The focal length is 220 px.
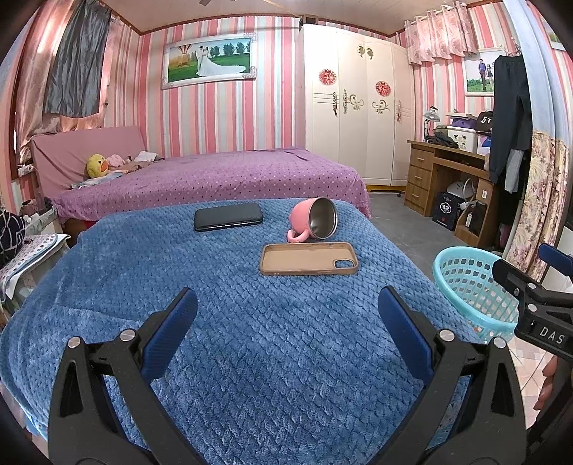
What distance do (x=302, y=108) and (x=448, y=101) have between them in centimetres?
183.6

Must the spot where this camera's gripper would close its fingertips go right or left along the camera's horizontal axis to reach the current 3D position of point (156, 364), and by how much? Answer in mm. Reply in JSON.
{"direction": "left", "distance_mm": 47}

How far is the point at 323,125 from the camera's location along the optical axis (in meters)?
2.31

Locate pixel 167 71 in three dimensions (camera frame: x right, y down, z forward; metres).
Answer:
(-1.655, -2.180, 2.182)

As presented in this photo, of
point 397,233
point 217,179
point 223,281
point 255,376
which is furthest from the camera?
point 397,233

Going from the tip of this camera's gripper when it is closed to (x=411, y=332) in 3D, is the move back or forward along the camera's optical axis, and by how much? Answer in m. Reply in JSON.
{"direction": "back", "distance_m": 0.062}

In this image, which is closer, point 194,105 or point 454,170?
point 454,170

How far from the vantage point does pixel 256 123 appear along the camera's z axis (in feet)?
9.05

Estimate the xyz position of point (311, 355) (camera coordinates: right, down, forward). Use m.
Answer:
(0.025, 0.126, 0.191)

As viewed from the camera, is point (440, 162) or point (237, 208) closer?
point (237, 208)

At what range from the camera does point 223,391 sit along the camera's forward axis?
150mm

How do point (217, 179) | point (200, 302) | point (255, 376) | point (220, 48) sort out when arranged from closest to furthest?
1. point (255, 376)
2. point (200, 302)
3. point (217, 179)
4. point (220, 48)

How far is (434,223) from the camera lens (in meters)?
1.78

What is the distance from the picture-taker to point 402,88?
2.23m

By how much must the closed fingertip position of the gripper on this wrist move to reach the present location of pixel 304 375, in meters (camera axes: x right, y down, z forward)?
(0.017, 0.101, 0.040)

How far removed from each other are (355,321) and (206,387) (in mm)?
174

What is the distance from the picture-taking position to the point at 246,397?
0.484ft

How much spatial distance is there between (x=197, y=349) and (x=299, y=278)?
0.17 m

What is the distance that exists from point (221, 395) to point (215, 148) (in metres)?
3.07

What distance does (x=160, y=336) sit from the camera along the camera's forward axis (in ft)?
0.22

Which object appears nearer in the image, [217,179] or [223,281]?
[223,281]

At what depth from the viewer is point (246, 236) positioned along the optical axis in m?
0.43

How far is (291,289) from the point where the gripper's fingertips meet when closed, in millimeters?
164

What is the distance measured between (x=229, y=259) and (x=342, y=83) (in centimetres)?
260.3

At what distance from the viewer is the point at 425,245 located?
140.7 centimetres

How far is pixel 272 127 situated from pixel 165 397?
3086 millimetres

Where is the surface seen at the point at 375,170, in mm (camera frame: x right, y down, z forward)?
(1145, -737, 2623)
